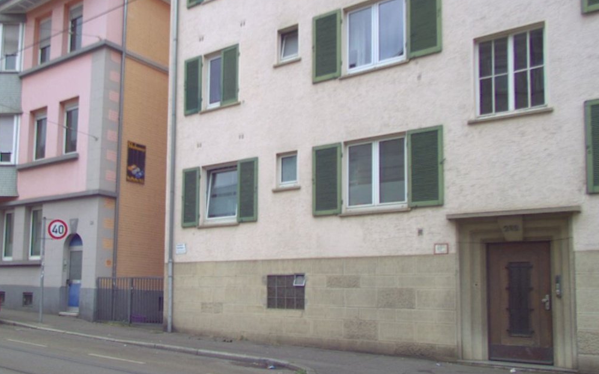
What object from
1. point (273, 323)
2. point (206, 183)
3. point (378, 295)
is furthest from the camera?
point (206, 183)

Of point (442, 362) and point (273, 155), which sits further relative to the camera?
point (273, 155)

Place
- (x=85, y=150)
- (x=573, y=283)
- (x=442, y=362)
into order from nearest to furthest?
(x=573, y=283)
(x=442, y=362)
(x=85, y=150)

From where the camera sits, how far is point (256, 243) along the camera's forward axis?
14.1 meters

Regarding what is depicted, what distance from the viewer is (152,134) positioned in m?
19.7

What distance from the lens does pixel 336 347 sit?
1264 cm

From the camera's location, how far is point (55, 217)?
725 inches

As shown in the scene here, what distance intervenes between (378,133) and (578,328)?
16.4 ft

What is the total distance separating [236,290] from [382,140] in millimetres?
4718

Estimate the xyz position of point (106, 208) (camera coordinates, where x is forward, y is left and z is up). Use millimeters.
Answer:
(17635, 5846, -595)

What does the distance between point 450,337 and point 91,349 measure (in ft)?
25.9

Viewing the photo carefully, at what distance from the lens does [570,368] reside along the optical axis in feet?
35.3

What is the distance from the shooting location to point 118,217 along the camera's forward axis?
17.9 m

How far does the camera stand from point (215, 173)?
50.1ft

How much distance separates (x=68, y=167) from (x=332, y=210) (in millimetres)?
9566

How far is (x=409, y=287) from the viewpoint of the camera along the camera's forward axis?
12081 millimetres

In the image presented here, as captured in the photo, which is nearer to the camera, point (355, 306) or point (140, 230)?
point (355, 306)

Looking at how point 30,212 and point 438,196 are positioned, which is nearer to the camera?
point 438,196

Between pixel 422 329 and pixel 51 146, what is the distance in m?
13.3

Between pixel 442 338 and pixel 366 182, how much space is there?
366 cm

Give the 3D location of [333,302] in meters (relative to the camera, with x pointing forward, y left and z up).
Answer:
(12.88, -0.70, -2.37)

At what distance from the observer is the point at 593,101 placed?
11.0 m

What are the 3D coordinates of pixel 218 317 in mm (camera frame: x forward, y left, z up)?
(14362, 1938, -3091)
